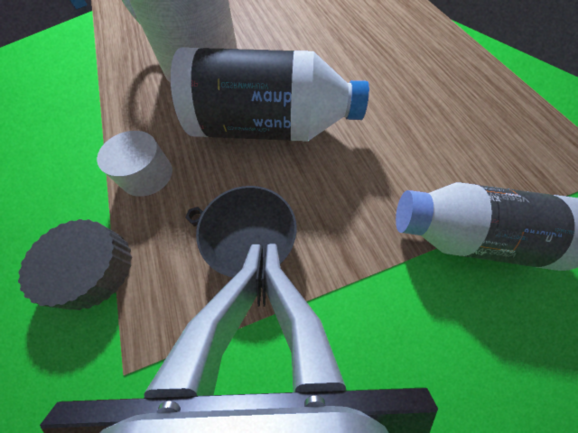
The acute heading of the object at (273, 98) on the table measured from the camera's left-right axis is 3°.
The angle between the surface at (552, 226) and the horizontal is 23°.
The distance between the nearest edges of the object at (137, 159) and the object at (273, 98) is 0.9 inches.
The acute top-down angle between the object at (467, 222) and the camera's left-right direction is 9°.
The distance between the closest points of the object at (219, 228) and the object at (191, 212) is 0.4 inches.
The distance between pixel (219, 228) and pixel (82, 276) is 3.5 inches.
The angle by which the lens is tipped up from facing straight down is 26°.
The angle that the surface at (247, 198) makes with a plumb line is 20°.
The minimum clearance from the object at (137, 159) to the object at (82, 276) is 1.3 inches.
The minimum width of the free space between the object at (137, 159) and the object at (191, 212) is 1.5 inches.
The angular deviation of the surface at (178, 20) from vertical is 0°.
